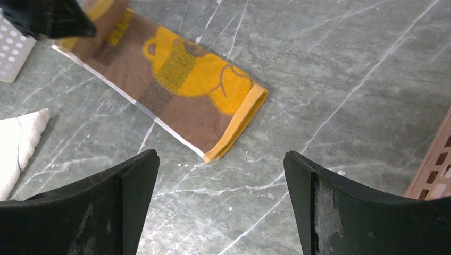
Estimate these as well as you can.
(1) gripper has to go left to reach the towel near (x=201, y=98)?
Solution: Yes.
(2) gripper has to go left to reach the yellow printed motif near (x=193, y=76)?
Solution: Yes.
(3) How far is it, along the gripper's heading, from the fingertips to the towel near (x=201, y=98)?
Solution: The towel near (x=201, y=98): 160 millimeters.
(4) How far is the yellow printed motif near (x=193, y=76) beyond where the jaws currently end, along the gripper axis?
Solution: Approx. 191 millimeters.
